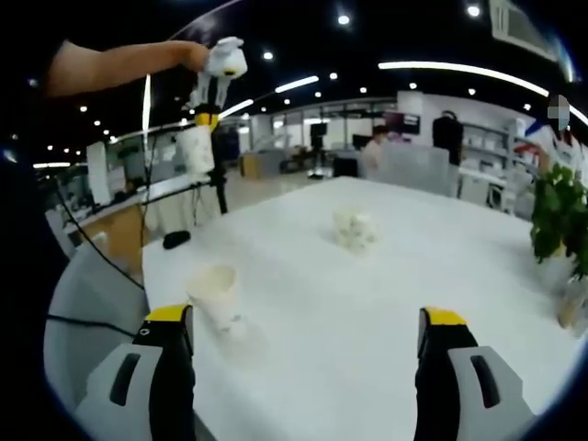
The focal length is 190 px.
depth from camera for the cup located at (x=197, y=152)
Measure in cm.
That's 29.2 cm.

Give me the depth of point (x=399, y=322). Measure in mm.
It's about 244 mm away.

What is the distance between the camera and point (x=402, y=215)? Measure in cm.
I'd say 62.6 cm.

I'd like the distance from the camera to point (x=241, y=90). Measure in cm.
It's 415.3 cm away.

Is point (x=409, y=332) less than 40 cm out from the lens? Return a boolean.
true

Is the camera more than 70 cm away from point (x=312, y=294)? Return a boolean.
false

